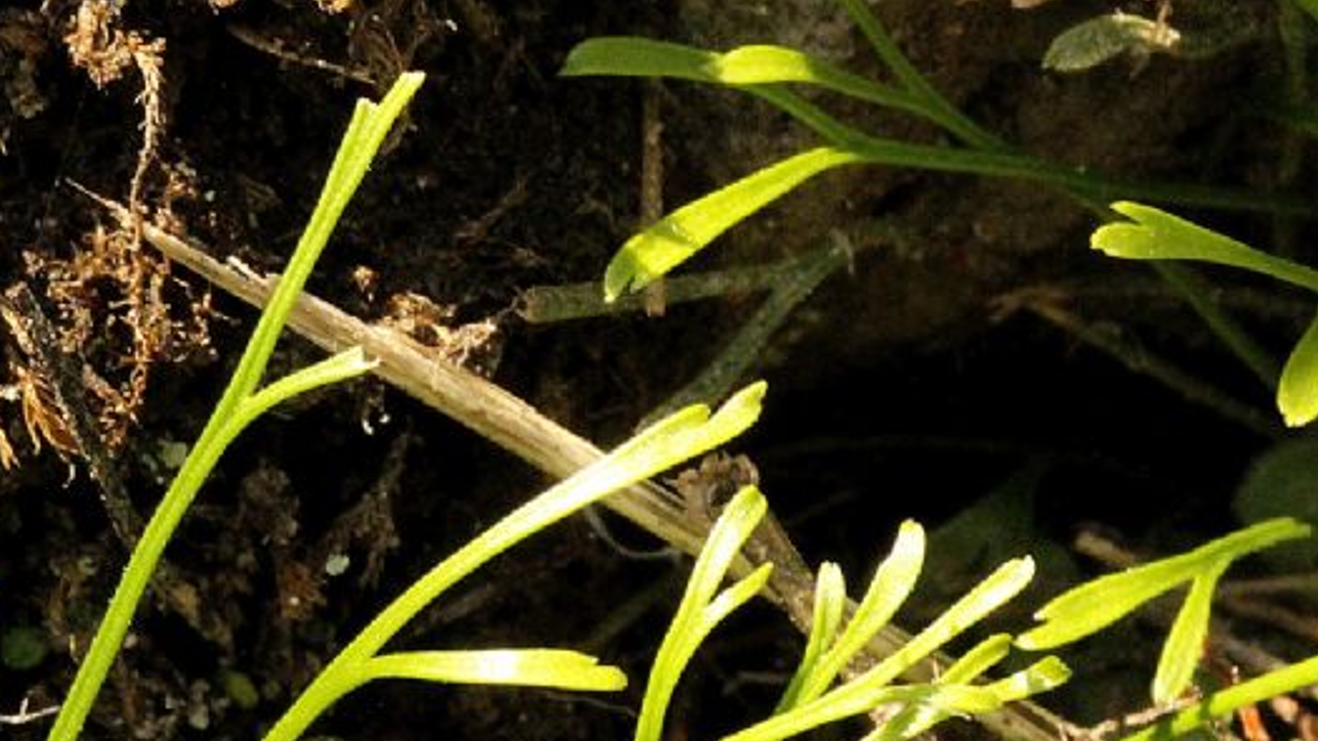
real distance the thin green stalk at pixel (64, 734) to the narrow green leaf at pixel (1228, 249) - 7.9 cm.
